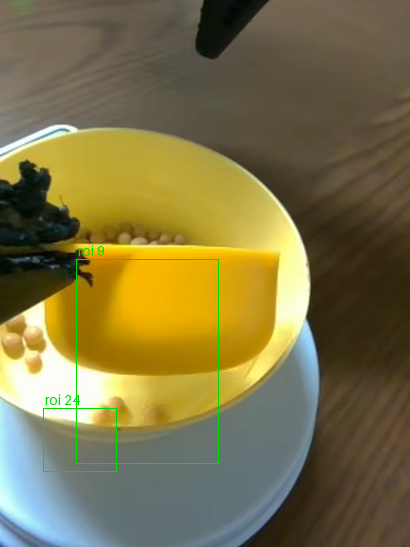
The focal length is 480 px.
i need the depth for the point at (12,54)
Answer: 33.9 centimetres
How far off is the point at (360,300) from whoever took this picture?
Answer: 26.9 centimetres
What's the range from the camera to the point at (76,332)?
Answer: 11.5 centimetres
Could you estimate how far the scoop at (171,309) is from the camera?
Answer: 11.6 centimetres
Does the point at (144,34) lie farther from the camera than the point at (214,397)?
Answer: Yes
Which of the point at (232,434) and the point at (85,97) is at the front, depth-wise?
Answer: The point at (232,434)
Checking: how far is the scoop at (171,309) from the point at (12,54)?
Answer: 30.9 centimetres
